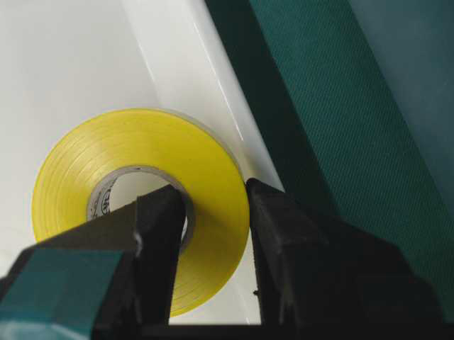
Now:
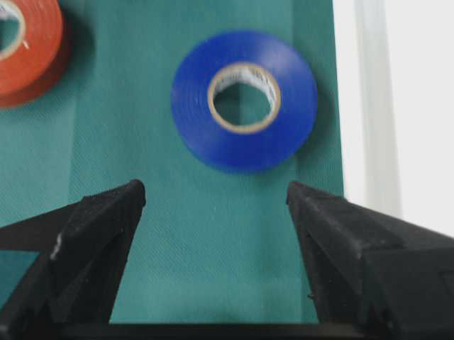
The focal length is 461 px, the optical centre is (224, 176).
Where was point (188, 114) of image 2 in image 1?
out of view
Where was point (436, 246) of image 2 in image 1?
on the gripper
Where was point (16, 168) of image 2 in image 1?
out of view
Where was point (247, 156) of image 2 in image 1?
out of view
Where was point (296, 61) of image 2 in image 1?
out of view
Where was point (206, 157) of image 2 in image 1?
out of view
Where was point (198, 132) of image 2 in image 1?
out of view
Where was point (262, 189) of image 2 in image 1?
out of view
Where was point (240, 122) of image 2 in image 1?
out of view
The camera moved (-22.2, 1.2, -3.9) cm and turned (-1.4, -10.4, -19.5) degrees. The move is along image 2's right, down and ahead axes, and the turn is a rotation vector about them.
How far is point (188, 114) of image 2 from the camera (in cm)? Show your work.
In image 1: out of view, so can't triangulate
Estimated depth ≈ 23.1 cm
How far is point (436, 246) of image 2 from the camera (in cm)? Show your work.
In image 1: it moves with the camera, so can't triangulate
Estimated depth ≈ 9.1 cm
